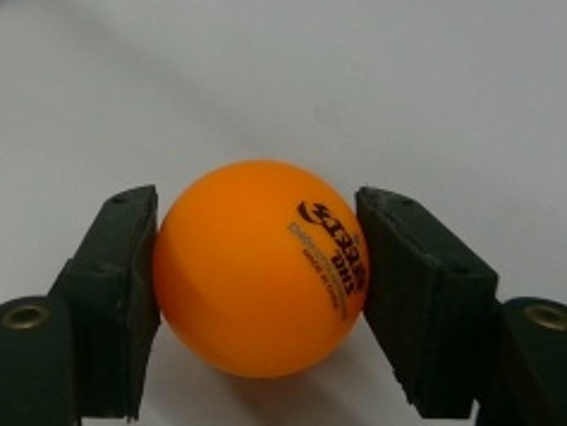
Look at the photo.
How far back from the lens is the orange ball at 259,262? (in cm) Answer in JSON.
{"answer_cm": 7.0}
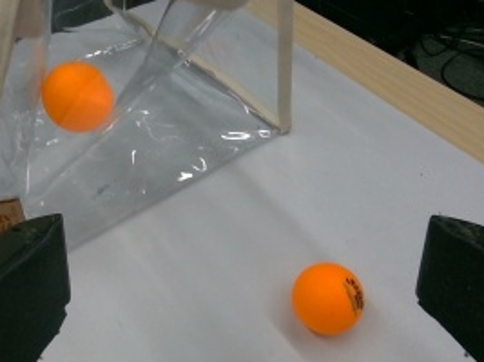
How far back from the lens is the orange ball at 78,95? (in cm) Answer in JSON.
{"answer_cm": 21.4}
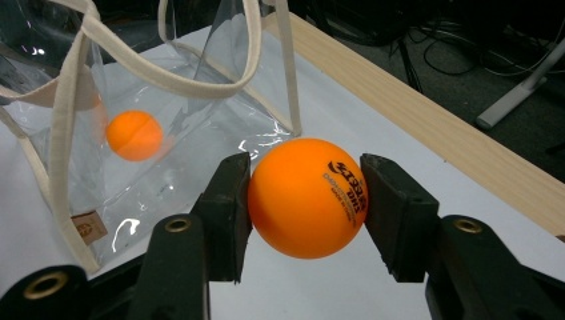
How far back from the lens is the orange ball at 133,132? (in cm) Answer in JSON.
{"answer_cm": 21.3}
